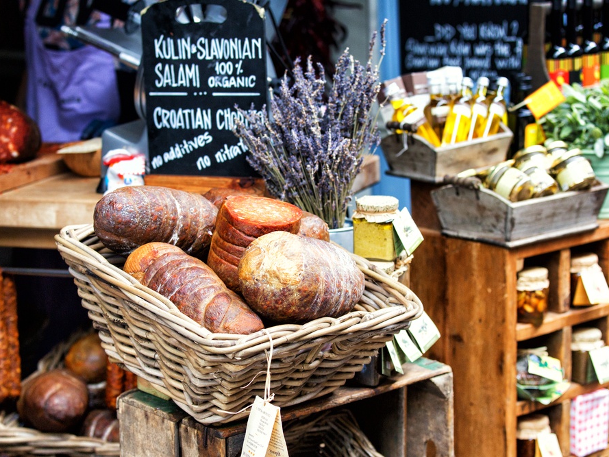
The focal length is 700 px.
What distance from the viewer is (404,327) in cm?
122

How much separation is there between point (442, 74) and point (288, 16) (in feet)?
6.42

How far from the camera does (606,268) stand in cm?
212

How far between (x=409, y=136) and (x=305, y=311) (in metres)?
1.00

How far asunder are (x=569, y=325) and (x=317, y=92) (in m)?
1.05

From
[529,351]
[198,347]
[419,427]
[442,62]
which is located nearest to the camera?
[198,347]

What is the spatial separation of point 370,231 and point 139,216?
1.60 ft

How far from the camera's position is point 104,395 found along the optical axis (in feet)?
7.38

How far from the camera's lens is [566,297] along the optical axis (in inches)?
79.6

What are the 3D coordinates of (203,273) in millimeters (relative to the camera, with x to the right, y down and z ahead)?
(-171, 76, 1198)

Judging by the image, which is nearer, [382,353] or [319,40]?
[382,353]

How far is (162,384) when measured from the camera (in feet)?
4.01

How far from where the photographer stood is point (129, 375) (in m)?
2.15

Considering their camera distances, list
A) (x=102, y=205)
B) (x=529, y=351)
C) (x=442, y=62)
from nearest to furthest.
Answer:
(x=102, y=205)
(x=529, y=351)
(x=442, y=62)

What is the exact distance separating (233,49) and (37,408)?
48.0 inches

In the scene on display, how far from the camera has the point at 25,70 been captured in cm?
356

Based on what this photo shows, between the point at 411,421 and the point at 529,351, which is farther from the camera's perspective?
the point at 529,351

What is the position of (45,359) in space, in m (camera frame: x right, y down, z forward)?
(-0.87, 0.44, 2.38)

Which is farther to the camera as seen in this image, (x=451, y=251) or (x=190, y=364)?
(x=451, y=251)

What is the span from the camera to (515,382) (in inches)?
76.2

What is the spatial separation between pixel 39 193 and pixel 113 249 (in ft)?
3.12

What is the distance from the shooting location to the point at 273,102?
5.22 feet

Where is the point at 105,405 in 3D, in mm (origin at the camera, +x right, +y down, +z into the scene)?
(-630, 561, 2240)
